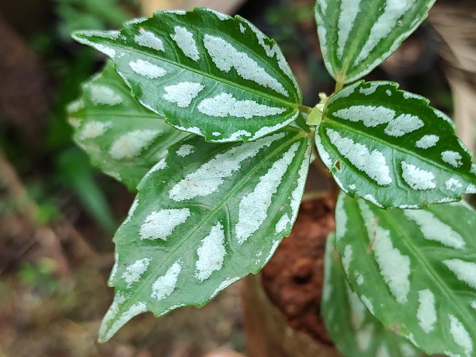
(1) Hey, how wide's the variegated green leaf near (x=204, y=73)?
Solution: 3.6 centimeters
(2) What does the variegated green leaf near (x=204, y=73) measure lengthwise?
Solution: 7.1 centimeters
